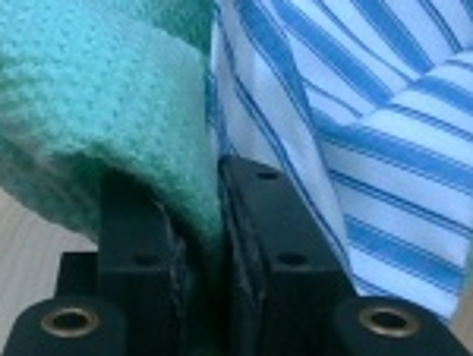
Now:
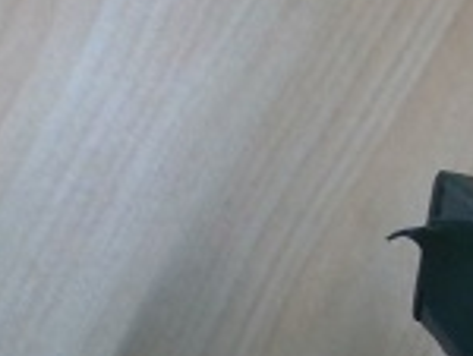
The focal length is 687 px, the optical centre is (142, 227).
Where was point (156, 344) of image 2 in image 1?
out of view
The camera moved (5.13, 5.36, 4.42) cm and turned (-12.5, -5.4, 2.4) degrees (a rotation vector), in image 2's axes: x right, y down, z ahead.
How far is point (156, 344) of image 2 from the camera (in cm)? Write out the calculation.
In image 1: out of view, so can't triangulate
Depth ~ 13.0 cm
